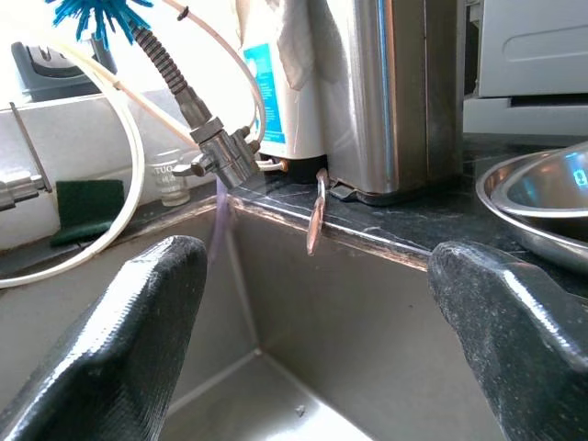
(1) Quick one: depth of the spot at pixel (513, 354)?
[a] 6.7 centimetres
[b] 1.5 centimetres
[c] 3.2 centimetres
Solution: [a] 6.7 centimetres
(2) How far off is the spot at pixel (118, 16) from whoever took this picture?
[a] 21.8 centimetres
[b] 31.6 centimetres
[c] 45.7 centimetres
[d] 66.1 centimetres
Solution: [a] 21.8 centimetres
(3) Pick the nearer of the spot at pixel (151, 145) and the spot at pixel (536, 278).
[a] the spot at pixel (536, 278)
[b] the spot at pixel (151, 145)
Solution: [a] the spot at pixel (536, 278)
